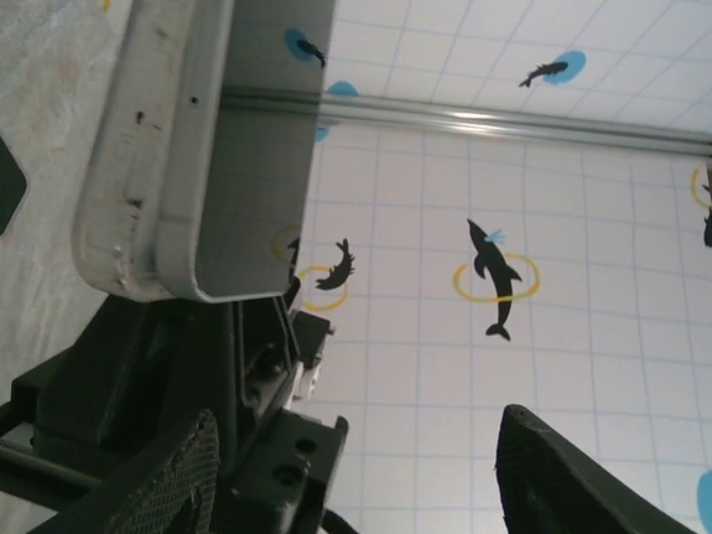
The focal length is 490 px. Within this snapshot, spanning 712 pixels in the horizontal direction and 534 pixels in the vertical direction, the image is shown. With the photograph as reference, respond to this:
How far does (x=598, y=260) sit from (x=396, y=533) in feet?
1.651

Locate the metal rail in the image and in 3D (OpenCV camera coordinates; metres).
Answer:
(514, 125), at (0.254, -0.226, 0.777)

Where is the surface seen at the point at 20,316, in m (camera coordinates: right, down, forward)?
(-0.322, 0.048, 0.457)

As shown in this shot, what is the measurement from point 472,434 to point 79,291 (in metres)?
0.542

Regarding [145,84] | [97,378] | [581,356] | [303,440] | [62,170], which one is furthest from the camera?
[581,356]

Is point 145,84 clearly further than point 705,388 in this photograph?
No

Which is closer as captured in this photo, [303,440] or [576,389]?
[303,440]

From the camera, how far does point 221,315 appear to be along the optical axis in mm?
117

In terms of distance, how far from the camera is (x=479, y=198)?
76.8 cm

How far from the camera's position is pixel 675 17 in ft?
1.931

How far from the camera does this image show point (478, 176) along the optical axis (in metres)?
0.778

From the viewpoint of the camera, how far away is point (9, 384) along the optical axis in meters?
0.448

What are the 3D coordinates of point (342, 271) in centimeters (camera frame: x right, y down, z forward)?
(-2.0, 0.7, 71.2)

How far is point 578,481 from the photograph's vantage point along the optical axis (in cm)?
6.4

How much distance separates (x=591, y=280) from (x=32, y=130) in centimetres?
75.2

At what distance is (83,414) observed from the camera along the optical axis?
11.7 cm

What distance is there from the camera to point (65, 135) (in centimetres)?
51.3

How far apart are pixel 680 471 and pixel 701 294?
27.4 centimetres
